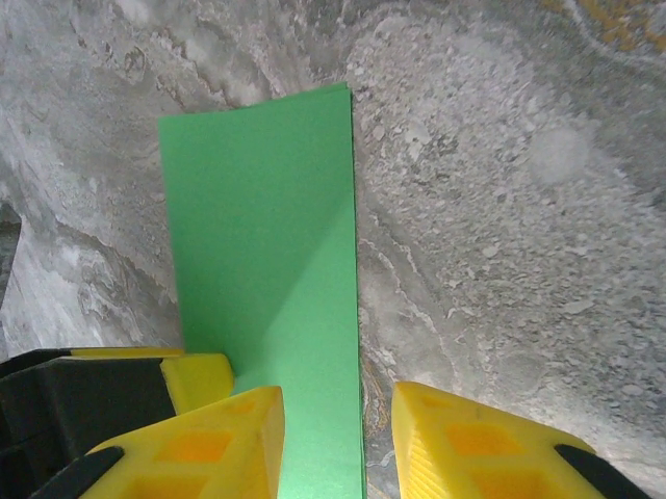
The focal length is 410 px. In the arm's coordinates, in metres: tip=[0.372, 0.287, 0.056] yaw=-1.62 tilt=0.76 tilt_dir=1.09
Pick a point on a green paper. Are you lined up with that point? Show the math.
Green paper: pixel (260, 176)
Spot straight below the gripper: (420, 352)
Gap right in the picture ≈ -0.066 m
Gap up in the picture ≈ 0.054 m
Picture right, in the arm's axes = (cos(yaw), sin(yaw)) = (cos(-1.62), sin(-1.62)) = (-0.049, -0.999)
Picture up, in the arm's axes = (-sin(yaw), cos(yaw)) = (0.999, -0.049)
Move = gap right * picture right + gap up * picture up = -0.066 * (-0.049, -0.999) + 0.054 * (0.999, -0.049) = (0.057, 0.063) m
Target = tip + move = (0.372, 0.287) + (0.057, 0.063) = (0.429, 0.350) m
Length of the move = sqrt(0.057^2 + 0.063^2) = 0.085 m
Lined up (within 0.02 m)? 0.085 >= 0.02, so no
